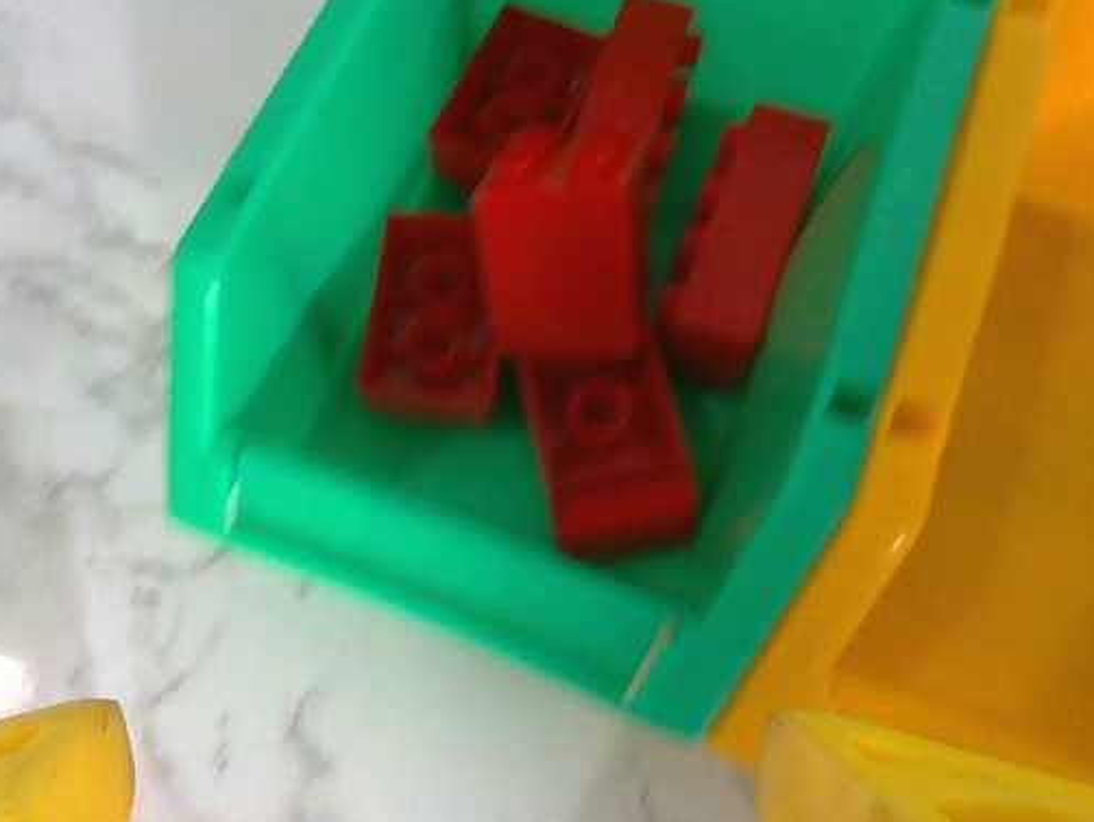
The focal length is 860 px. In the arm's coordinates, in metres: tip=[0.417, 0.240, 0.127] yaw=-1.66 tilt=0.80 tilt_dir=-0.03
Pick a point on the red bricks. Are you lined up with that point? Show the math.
Red bricks: at (561, 282)
Spot straight below the gripper: (474, 749)
Error right in the image ≈ 0.021 m
Error up in the image ≈ 0.092 m
Image right, in the arm's axes = (cos(yaw), sin(yaw)) = (cos(-1.66), sin(-1.66)) = (-0.089, -0.996)
Image up, in the arm's axes = (-sin(yaw), cos(yaw)) = (0.996, -0.089)
Move = error right · image right + error up · image up = 0.021 · (-0.089, -0.996) + 0.092 · (0.996, -0.089) = (0.090, -0.029) m
Target = tip + move = (0.417, 0.240) + (0.090, -0.029) = (0.507, 0.211) m
Length of the move = √(0.090² + (-0.029)²) = 0.095 m
Lined up (within 0.02 m)? 0.095 ≥ 0.02, so no
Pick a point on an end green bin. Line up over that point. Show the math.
End green bin: at (256, 328)
Spot straight below the gripper: (474, 749)
Error right in the image ≈ -0.041 m
Error up in the image ≈ 0.079 m
Image right, in the arm's axes = (cos(yaw), sin(yaw)) = (cos(-1.66), sin(-1.66)) = (-0.089, -0.996)
Image up, in the arm's axes = (-sin(yaw), cos(yaw)) = (0.996, -0.089)
Move = error right · image right + error up · image up = -0.041 · (-0.089, -0.996) + 0.079 · (0.996, -0.089) = (0.082, 0.034) m
Target = tip + move = (0.417, 0.240) + (0.082, 0.034) = (0.499, 0.274) m
Length of the move = √(0.082² + 0.034²) = 0.089 m
Already lined up (within 0.02 m)? 0.089 ≥ 0.02, so no
